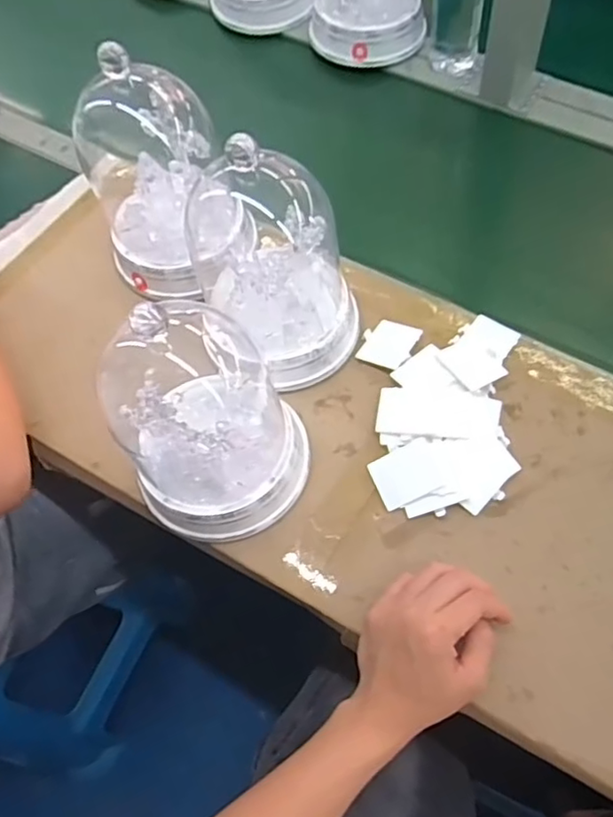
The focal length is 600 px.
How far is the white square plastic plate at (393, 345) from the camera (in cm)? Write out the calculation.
Opposite edges: (363, 335), (411, 353)
Physical size: about 5.1 cm
Size in pixels = sqrt((411 - 363)^2 + (353 - 335)^2) = 51 px
Distance from the camera = focal length * physical size / size in pixels = 600 * 5.1 / 51 = 60.0 cm
